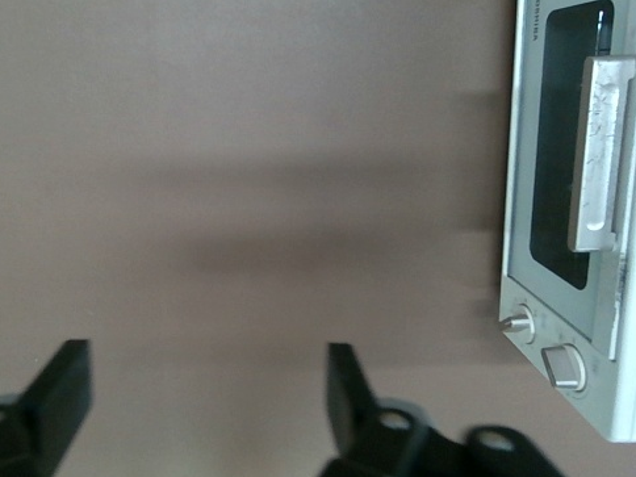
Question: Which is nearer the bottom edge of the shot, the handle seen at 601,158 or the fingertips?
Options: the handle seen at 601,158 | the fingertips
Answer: the fingertips

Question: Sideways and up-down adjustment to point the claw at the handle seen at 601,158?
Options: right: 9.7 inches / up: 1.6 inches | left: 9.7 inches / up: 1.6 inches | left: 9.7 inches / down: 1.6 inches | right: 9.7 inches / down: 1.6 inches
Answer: right: 9.7 inches / up: 1.6 inches

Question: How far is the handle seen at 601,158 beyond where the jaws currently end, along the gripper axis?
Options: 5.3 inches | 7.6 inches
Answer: 7.6 inches

